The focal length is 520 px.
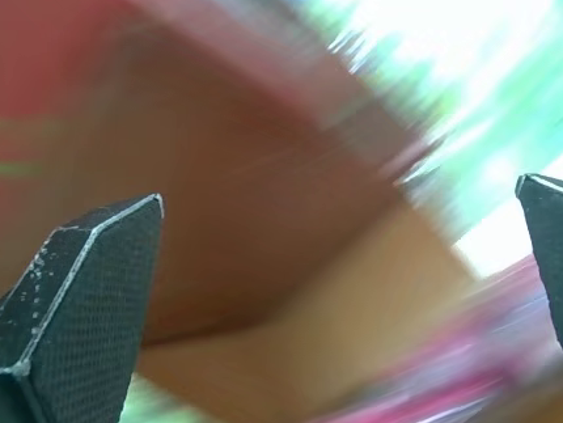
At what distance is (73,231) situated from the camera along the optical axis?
76 mm

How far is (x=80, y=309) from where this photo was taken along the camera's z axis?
0.228 ft

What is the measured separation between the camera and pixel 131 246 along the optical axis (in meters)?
0.088

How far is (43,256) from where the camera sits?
72mm

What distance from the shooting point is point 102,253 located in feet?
0.249

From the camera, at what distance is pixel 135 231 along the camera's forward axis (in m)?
0.090

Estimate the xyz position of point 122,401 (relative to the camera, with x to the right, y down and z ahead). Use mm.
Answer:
(-25, 30, 85)

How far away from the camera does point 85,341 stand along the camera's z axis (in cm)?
7.1

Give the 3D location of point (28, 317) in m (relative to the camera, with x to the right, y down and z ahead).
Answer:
(-0.030, 0.013, 0.063)

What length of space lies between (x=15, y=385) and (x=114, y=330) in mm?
23

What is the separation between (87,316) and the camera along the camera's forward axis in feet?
0.234

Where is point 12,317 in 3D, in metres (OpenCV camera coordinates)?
(-0.033, 0.013, 0.064)

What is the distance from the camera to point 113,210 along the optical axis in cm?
8.9
